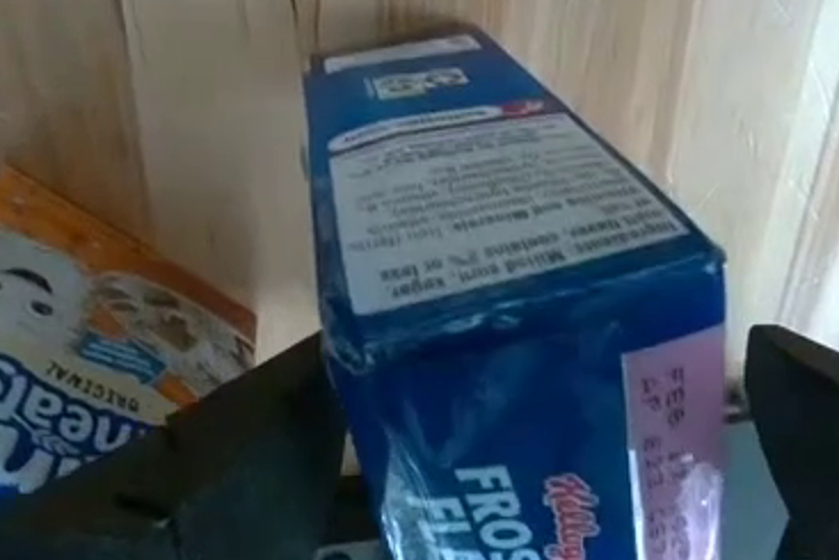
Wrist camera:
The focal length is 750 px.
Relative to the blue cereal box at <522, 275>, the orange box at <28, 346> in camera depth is farther.
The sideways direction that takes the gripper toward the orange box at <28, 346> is left.
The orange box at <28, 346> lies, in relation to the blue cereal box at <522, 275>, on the left side of it in the image.
